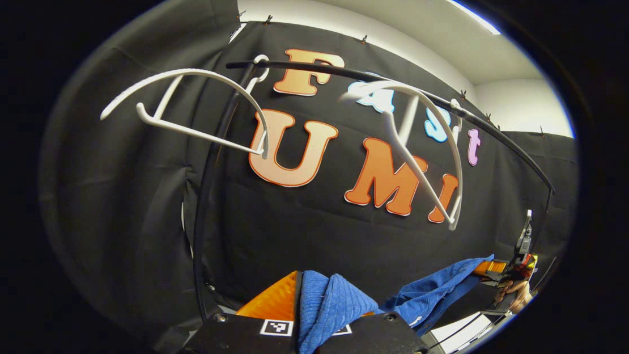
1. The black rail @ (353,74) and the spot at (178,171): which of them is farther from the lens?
The spot at (178,171).
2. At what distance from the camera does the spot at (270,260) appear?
0.735 m.
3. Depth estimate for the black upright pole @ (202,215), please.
0.237 m.
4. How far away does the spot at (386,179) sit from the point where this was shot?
0.716 m.
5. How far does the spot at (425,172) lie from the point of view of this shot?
0.743 m.
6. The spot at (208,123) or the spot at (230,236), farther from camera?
The spot at (230,236).
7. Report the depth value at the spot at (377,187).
0.714 m.
